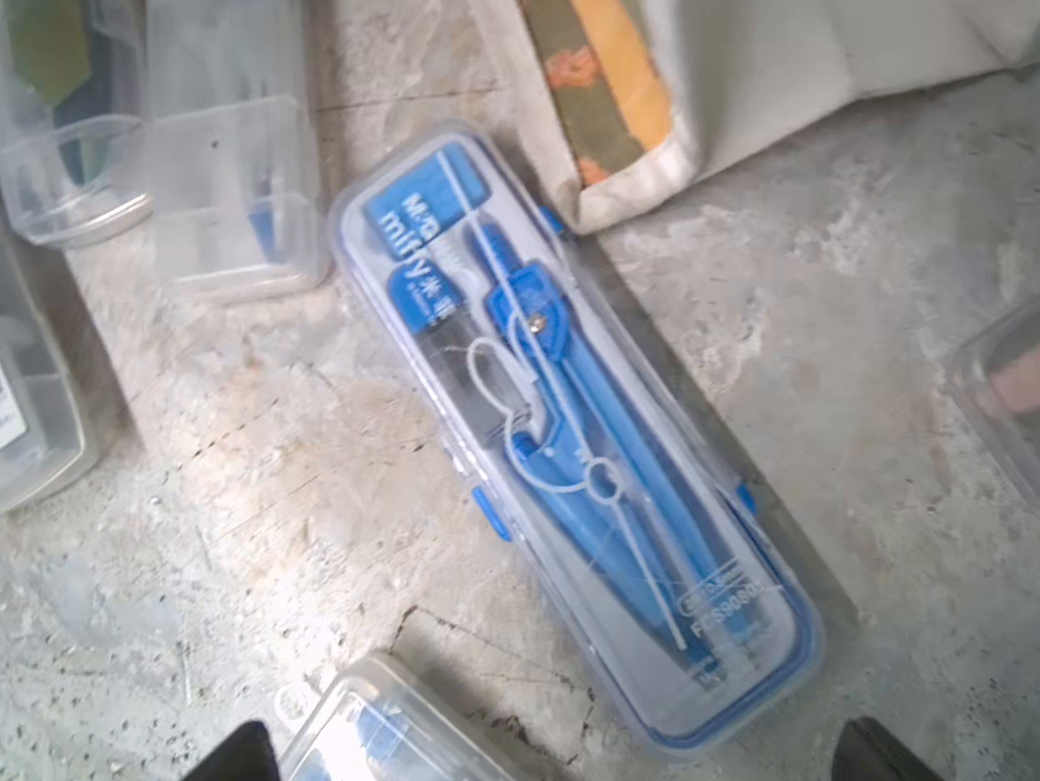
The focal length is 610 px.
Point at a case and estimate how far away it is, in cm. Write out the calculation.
Pixel: (600, 482)
Edge pixels: (382, 166), (759, 710)
Span in the image = sqrt((759 - 382)^2 + (710 - 166)^2) = 662 px
Real span ≈ 16.5 cm
Depth = focal length * real span / span in the image = 610 * 16.5 / 662 = 15.2 cm
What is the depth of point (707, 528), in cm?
15.1
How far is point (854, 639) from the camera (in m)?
0.158
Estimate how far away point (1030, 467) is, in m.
0.158
